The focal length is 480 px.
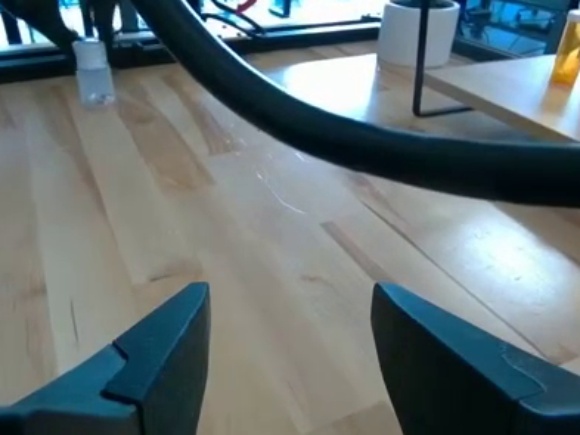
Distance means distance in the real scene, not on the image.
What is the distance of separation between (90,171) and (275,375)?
25.6cm

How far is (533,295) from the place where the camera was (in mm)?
295

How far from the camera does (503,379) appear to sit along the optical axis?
0.066m

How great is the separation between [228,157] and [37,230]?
0.560 feet

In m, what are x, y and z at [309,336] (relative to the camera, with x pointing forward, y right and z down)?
(0.255, 0.010, 0.064)

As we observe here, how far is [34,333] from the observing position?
0.801 feet

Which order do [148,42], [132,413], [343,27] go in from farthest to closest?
[343,27], [148,42], [132,413]

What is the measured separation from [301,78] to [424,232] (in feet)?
1.113

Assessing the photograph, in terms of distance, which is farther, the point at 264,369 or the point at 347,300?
the point at 347,300

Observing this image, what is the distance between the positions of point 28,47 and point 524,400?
69.5 centimetres

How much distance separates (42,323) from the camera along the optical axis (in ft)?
0.825

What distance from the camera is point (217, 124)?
0.486 metres

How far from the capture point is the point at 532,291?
0.981 feet

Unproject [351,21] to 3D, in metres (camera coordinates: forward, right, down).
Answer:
(0.791, 0.099, -0.316)

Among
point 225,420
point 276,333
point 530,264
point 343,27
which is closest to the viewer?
point 225,420

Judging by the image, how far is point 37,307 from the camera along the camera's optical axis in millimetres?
261

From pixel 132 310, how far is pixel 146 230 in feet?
0.258

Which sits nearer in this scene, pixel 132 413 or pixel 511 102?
pixel 132 413

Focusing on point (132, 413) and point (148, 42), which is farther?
point (148, 42)

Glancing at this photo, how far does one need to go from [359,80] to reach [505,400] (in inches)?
23.27

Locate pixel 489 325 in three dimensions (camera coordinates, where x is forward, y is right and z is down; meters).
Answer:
(0.272, 0.111, 0.060)

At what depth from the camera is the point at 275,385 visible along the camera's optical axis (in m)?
0.228

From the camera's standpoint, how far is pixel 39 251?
11.93 inches
